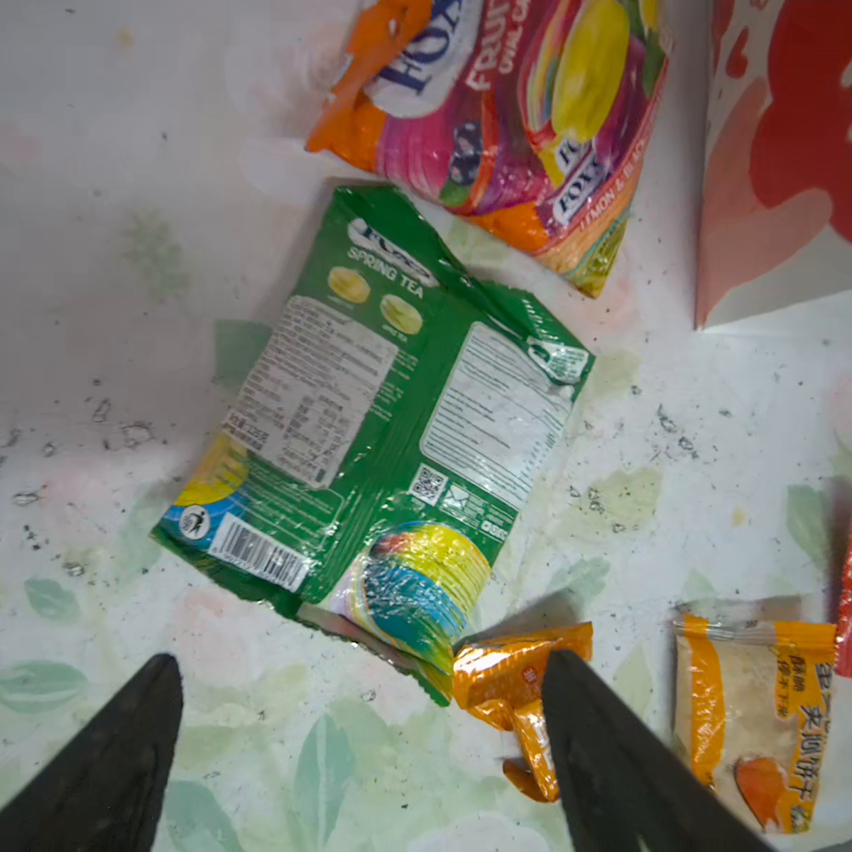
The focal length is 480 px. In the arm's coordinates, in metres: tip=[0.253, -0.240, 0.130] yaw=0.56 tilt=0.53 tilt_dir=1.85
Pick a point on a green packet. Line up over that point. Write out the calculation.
Green packet: at (352, 498)
Spot straight below the gripper: (323, 565)
Offset right in the image: about 0.011 m
Offset up in the image: about 0.023 m
Image right, in the arm's axes = (cos(yaw), sin(yaw)) = (cos(0.56), sin(0.56)) = (0.847, 0.531)
Image up, in the arm's axes = (-sin(yaw), cos(yaw)) = (-0.531, 0.847)
Move = offset right * image right + offset up * image up = 0.011 * (0.847, 0.531) + 0.023 * (-0.531, 0.847) = (-0.003, 0.025) m
New position = tip + move = (0.253, -0.240) + (-0.003, 0.025) = (0.250, -0.215) m
Length of the move = sqrt((-0.003)^2 + 0.025^2) = 0.025 m
Already lined up (within 0.02 m)? 0.025 >= 0.02, so no
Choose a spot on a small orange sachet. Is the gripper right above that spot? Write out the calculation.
Small orange sachet: at (499, 667)
Spot straight below the gripper: (323, 565)
Offset right in the image: about 0.081 m
Offset up in the image: about -0.052 m
Image right, in the arm's axes = (cos(yaw), sin(yaw)) = (cos(0.56), sin(0.56)) = (0.847, 0.531)
Image up, in the arm's axes = (-sin(yaw), cos(yaw)) = (-0.531, 0.847)
Move = offset right * image right + offset up * image up = 0.081 * (0.847, 0.531) + (-0.052) * (-0.531, 0.847) = (0.096, -0.001) m
New position = tip + move = (0.253, -0.240) + (0.096, -0.001) = (0.349, -0.241) m
Length of the move = sqrt(0.096^2 + (-0.001)^2) = 0.096 m
Lined up (within 0.02 m)? 0.096 >= 0.02, so no
